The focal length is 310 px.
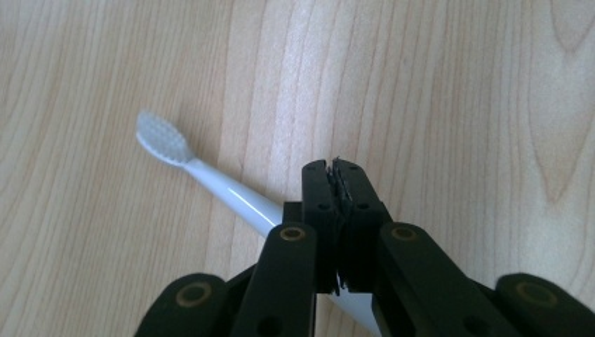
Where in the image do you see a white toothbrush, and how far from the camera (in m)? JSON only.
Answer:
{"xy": [164, 139], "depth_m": 0.130}

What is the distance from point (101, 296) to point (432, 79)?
0.17 metres

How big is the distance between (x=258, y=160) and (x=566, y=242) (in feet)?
0.41

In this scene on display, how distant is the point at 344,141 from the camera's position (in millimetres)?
125

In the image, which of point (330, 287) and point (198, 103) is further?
point (198, 103)

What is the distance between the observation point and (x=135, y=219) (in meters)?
0.14

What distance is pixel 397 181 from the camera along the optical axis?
0.12m

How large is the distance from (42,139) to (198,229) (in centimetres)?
8.6

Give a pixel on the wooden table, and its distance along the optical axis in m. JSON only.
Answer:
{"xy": [455, 106], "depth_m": 0.119}

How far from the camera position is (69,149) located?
139 millimetres

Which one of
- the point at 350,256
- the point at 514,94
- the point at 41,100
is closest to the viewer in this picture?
the point at 350,256

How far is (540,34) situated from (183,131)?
0.15m

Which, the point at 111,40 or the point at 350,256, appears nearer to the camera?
the point at 350,256

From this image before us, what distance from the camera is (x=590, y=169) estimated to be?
0.11 m

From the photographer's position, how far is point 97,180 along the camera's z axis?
0.453ft

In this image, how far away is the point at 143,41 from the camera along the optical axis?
13.3 cm

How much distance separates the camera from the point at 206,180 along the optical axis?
0.13 metres

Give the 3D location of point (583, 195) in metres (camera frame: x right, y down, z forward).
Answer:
(0.107, 0.010, 0.114)

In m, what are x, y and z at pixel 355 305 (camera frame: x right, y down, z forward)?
(0.019, 0.046, 0.102)
